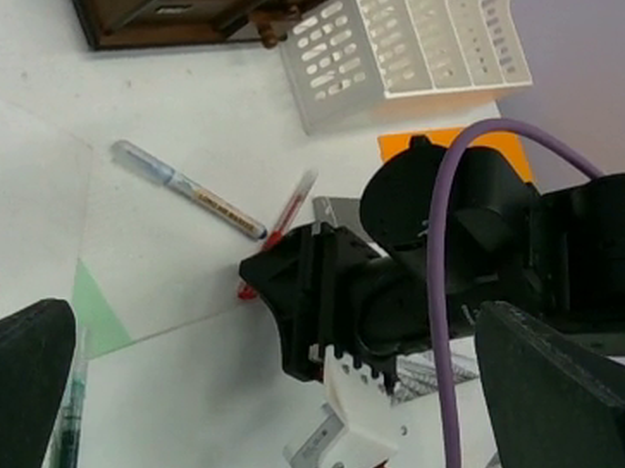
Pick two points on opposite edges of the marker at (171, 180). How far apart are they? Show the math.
True size ≈ 13.0 cm
Endpoints: (112, 145), (264, 236)
Size in pixels = √((264 - 112)² + (236 - 145)²) = 177 px
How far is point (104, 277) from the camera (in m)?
0.408
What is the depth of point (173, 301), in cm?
44.2
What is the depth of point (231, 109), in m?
0.527
